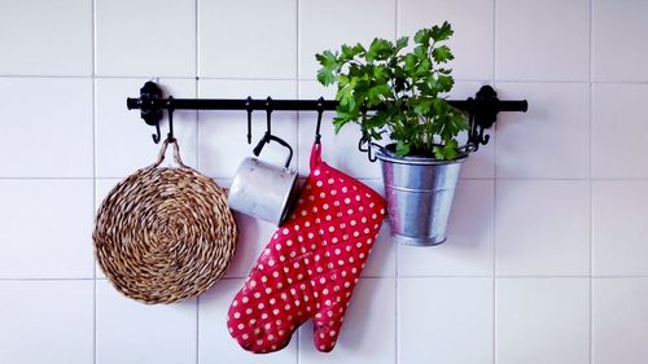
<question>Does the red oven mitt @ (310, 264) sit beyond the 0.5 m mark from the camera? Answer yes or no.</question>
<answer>Yes</answer>
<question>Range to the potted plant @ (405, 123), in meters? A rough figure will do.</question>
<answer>0.97</answer>
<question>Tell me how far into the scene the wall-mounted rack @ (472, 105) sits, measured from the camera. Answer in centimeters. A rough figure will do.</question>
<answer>106</answer>
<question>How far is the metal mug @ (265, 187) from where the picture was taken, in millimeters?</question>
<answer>994</answer>
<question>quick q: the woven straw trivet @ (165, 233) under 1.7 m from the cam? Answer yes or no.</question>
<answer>Yes</answer>
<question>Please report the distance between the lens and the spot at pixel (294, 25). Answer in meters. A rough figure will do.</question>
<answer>1.08</answer>
